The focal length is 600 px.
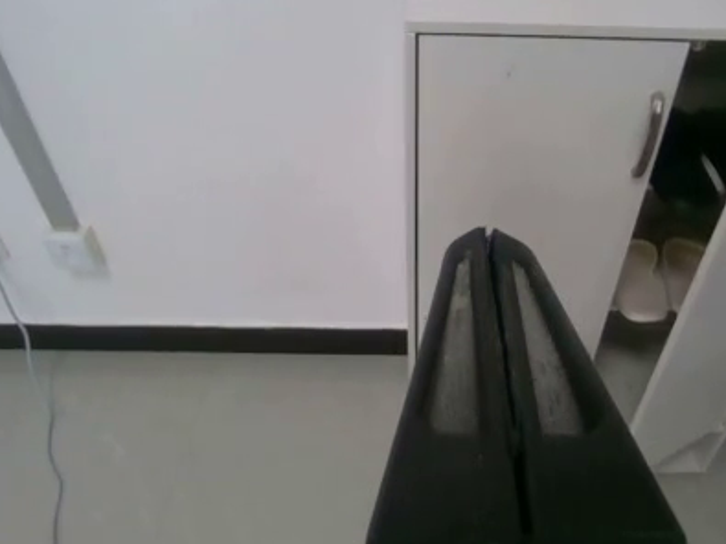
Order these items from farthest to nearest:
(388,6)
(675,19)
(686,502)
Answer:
(686,502) → (388,6) → (675,19)

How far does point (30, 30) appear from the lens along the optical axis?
0.840 meters

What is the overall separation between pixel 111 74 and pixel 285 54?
0.245m

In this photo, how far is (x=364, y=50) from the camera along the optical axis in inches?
31.73

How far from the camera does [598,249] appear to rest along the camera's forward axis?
653 millimetres

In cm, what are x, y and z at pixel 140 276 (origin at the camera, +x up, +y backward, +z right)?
(-0.8, -112.3, -39.1)

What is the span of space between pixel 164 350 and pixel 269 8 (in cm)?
72.2

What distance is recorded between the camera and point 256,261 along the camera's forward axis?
1.077 m

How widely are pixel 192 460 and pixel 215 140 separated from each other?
552mm

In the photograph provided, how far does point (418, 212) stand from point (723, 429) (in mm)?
653

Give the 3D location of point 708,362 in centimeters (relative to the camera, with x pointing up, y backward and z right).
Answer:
(-11.3, -69.2, 42.7)

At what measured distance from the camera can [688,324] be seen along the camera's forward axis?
601mm

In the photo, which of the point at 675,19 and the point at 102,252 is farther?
the point at 102,252

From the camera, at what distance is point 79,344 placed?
49.34 inches

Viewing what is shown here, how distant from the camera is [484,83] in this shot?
0.526 meters

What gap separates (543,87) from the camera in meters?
0.527

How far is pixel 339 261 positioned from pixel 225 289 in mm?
223

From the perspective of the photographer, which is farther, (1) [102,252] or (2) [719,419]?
(1) [102,252]

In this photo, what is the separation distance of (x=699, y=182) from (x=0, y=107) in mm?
934

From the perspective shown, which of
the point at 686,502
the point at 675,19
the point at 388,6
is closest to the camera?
the point at 675,19

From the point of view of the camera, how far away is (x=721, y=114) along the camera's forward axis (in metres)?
0.727

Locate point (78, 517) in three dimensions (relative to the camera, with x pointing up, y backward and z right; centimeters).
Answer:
(-40.0, -103.1, -45.9)
